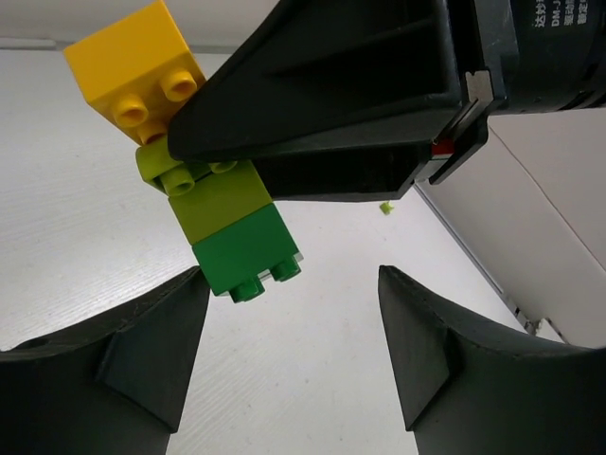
**Question:** Would a sideways shift to the camera's right take the gripper away from or toward the yellow brick at (135, 70)?
**Answer:** away from

**Question:** Of the two sideways gaps around the yellow brick at (135, 70), is the gap to the left border the larger one?
**Answer:** no

